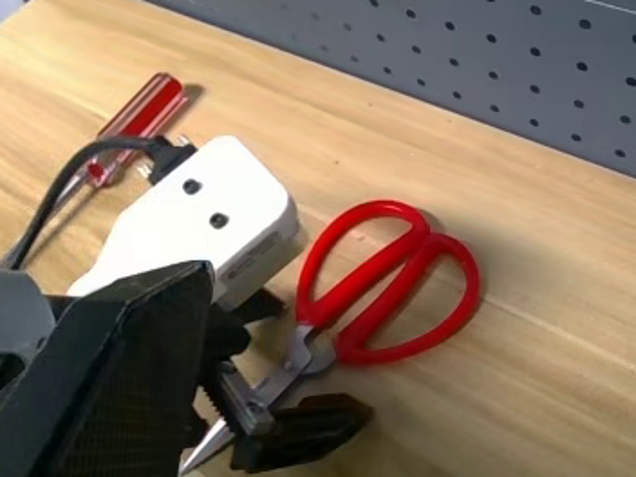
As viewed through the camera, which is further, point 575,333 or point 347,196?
point 347,196

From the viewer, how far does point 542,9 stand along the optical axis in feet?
1.123

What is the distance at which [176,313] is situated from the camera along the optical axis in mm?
90

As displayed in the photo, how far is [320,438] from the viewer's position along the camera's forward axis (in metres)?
0.311

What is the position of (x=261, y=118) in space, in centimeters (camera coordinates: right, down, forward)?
(-3.6, -7.6, 45.4)

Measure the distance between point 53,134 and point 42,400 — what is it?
459mm

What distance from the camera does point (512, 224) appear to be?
361 mm

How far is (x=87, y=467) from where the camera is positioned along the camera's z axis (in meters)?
0.067

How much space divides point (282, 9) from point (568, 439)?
12.94 inches

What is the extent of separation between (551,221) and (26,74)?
397 mm

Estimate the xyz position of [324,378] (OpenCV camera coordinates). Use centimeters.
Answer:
(0.3, 6.8, 34.9)

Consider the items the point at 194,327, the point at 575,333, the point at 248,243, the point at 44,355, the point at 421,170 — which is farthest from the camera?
the point at 421,170

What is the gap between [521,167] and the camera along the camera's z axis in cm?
37.9

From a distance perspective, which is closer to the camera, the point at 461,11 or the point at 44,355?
the point at 44,355

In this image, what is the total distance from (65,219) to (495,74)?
0.271 m

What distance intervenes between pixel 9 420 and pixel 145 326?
0.018 meters

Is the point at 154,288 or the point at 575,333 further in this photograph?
the point at 575,333

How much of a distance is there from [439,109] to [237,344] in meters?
0.200

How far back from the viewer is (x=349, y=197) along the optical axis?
1.327 ft

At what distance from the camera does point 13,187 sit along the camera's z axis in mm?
473

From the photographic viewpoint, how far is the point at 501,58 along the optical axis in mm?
388

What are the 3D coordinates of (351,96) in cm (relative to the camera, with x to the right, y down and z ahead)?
(2.1, -8.9, 44.4)

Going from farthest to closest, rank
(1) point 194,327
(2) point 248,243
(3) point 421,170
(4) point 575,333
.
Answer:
1. (3) point 421,170
2. (4) point 575,333
3. (2) point 248,243
4. (1) point 194,327
